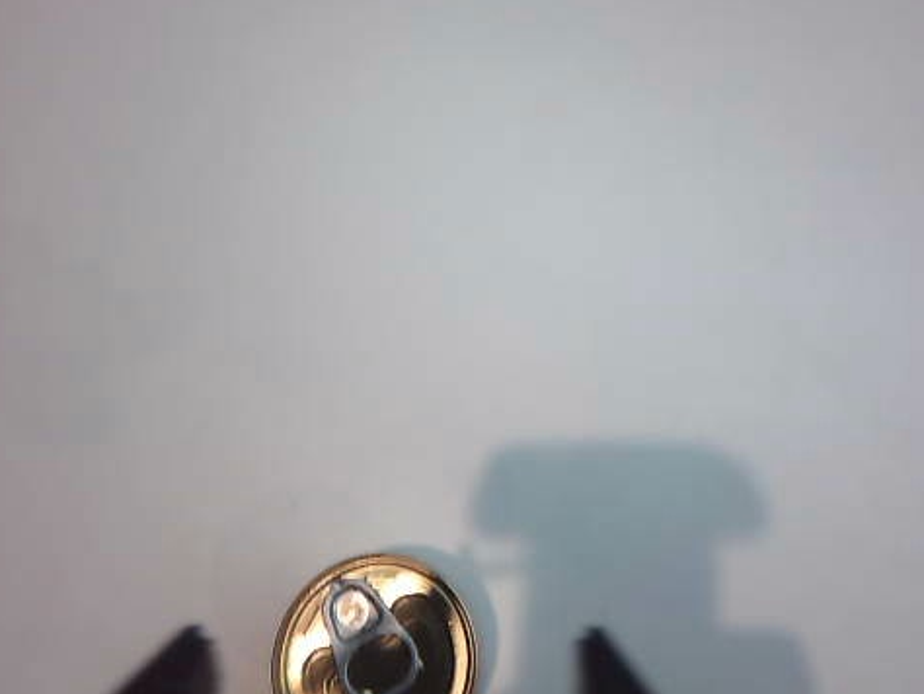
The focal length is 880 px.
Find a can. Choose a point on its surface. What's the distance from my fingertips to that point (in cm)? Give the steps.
Where the fingertips would meet: pixel (402, 662), depth ≈ 9.6 cm
Can: pixel (377, 646), depth ≈ 23.3 cm
Forward = object depth - fingertip depth = 23.3 - 9.6 = 13.7 cm
Right of the fingertips ≈ -1.9 cm
Down from the fingertips ≈ 4.9 cm
Total distance = √(forward² + right² + down²) = √(13.7² + (-1.9)² + 4.9²) = 14.7 cm
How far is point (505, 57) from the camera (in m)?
0.335
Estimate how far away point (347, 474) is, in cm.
28.5
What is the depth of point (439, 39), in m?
0.339
